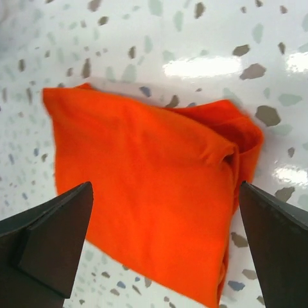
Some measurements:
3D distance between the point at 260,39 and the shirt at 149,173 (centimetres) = 15.3
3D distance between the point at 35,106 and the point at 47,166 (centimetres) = 9.6
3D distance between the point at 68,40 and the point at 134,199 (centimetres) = 21.1
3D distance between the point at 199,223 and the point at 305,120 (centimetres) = 12.8
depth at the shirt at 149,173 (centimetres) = 25.4
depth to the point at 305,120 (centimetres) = 19.0
